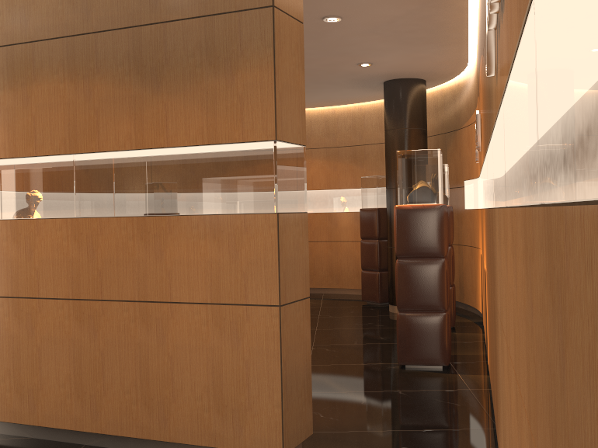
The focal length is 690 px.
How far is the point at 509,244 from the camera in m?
2.22

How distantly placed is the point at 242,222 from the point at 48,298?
151 cm

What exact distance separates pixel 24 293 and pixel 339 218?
26.0 ft

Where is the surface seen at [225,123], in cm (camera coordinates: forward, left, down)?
(395, 42, -58)

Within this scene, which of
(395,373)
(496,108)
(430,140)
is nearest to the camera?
(496,108)

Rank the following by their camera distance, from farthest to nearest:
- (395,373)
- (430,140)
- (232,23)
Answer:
(430,140)
(395,373)
(232,23)

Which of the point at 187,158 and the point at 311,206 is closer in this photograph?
the point at 187,158

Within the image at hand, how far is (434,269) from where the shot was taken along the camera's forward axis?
618 centimetres

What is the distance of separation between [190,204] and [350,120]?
26.9ft

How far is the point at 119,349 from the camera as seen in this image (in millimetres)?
4300

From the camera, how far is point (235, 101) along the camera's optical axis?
12.9 feet

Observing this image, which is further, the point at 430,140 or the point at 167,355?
the point at 430,140

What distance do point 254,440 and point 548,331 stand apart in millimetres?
3038

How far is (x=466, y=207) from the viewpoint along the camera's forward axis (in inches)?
377

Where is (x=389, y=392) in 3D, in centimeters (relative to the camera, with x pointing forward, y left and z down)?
(549, -72, 134)

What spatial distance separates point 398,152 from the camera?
20.6ft

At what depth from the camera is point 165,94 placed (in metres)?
4.12

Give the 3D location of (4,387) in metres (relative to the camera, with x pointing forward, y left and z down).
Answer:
(4.70, 1.95, 1.08)

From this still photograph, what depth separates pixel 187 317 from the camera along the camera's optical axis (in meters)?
4.09

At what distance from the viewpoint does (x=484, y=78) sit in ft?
16.2

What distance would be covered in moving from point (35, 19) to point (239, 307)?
233 centimetres

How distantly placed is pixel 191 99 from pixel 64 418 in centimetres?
219

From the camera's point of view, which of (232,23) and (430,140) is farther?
(430,140)
